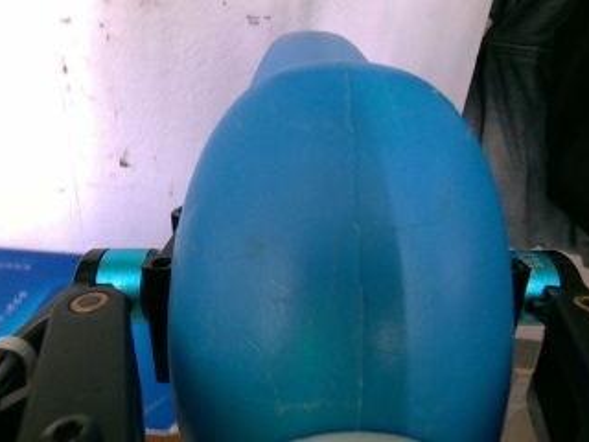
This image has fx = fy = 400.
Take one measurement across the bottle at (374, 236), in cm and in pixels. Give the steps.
Actual size ≈ 5.9 cm
Edges: (177, 236), (505, 236)
Apparent size = 505 - 177 = 328 px
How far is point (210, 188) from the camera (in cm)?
7.2
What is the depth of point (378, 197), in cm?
6.6
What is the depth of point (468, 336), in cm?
6.4
